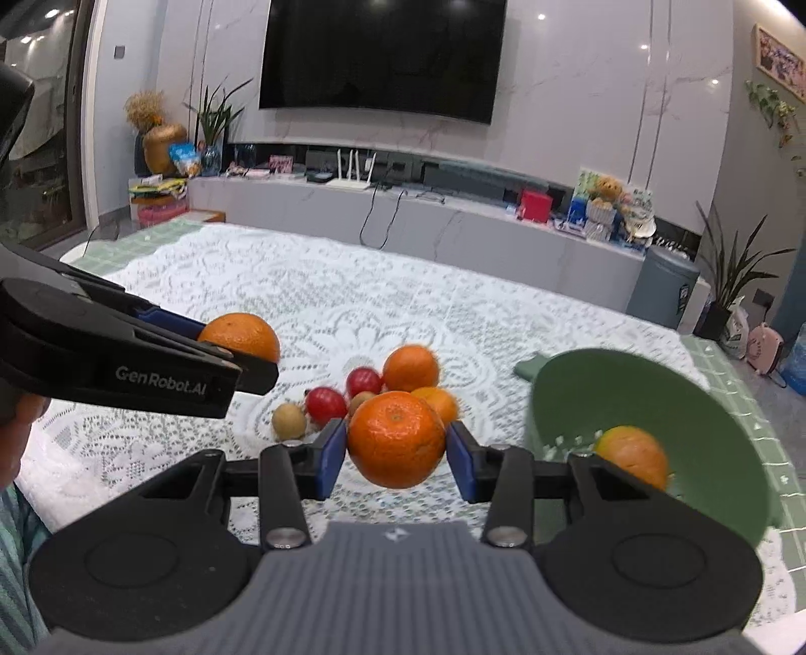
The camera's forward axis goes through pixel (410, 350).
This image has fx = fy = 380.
> Give the 3D coordinates of the TV relative to the camera origin, in centimeters, with the axis convention x right, y down, z forward.
(2.0, -128.7, 136.0)
